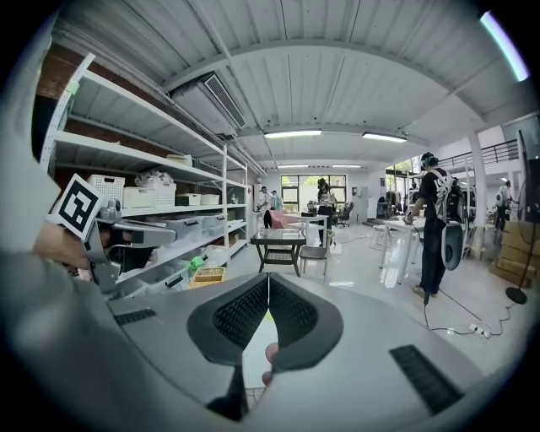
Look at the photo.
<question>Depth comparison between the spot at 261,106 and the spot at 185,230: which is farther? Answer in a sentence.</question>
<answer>That would be the spot at 261,106.</answer>
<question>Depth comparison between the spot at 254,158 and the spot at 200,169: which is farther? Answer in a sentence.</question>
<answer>That would be the spot at 254,158.</answer>
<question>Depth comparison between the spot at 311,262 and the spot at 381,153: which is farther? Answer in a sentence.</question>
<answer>That would be the spot at 381,153.</answer>
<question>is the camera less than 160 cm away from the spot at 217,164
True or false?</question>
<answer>False</answer>
